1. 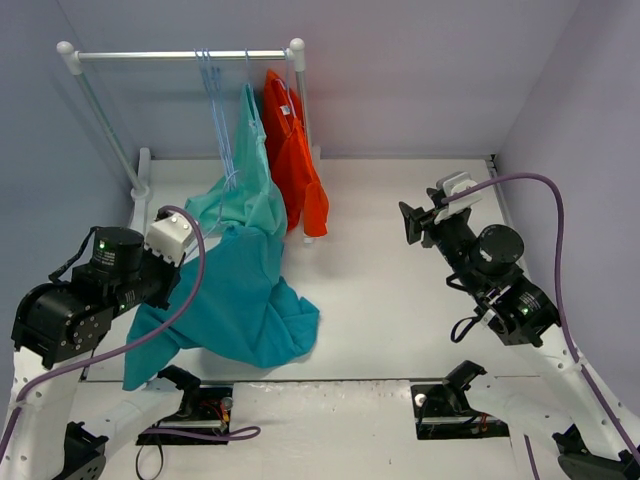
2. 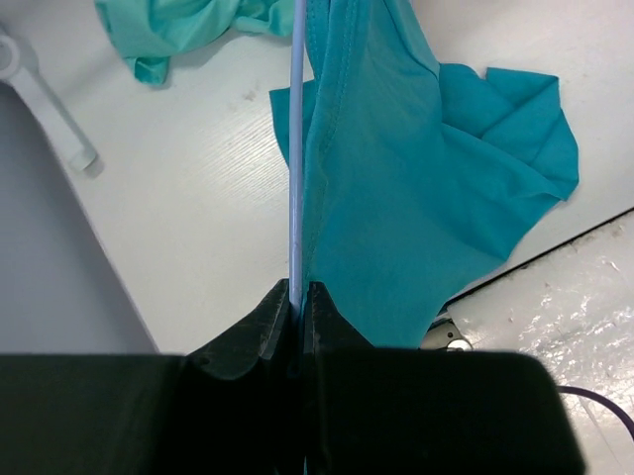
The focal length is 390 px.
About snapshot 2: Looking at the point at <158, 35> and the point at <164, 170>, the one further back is the point at <164, 170>.
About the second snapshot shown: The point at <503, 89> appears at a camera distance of 404 millimeters.
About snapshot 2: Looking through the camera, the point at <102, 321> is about 487 millimeters away.
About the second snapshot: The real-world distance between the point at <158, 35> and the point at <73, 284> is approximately 314 millimeters.
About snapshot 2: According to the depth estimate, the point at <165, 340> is 511 millimeters from the camera.
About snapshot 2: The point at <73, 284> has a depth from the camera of 477 millimeters.
